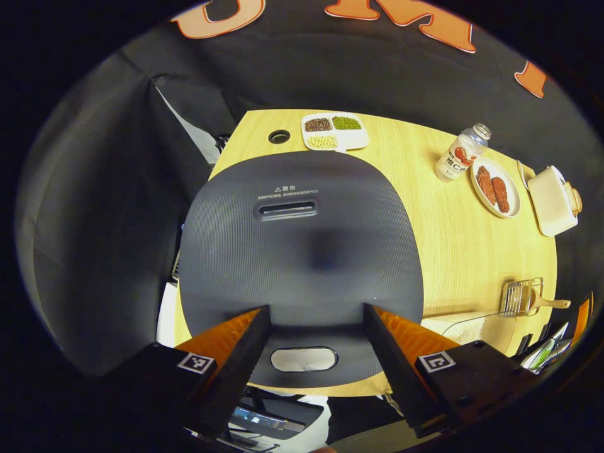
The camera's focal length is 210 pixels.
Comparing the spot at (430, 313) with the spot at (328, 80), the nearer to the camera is the spot at (430, 313).
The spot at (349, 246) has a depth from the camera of 16.4 cm.
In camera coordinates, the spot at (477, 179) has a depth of 36.4 cm.
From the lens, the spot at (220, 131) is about 84.3 cm away.
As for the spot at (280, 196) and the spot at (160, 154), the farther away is the spot at (160, 154).
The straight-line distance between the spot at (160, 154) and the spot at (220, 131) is 32.9 cm.
